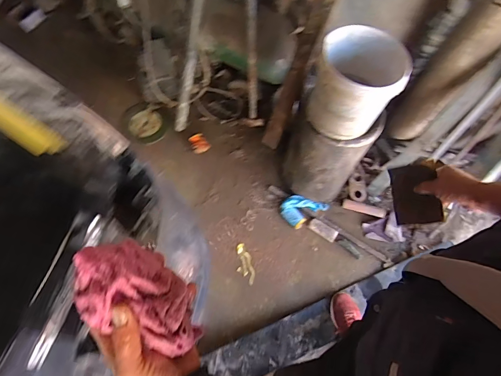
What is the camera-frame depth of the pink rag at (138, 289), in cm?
37.1
